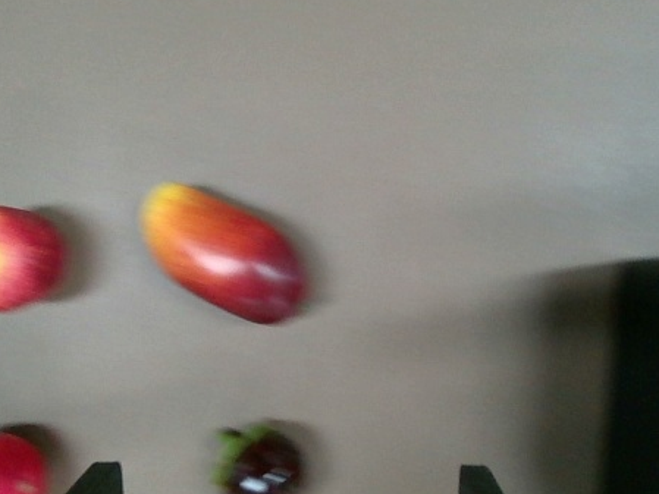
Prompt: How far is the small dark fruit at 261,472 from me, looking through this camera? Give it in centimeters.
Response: 36.0

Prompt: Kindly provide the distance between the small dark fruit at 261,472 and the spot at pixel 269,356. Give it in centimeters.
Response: 8.2

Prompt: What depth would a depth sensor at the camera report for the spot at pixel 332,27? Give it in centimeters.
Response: 39.9

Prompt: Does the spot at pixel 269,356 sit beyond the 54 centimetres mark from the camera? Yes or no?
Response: No.

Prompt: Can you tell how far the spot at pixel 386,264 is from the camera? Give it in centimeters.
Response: 40.2

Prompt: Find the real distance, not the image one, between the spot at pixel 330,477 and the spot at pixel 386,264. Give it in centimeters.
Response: 16.2

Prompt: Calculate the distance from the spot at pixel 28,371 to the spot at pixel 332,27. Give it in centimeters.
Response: 33.2

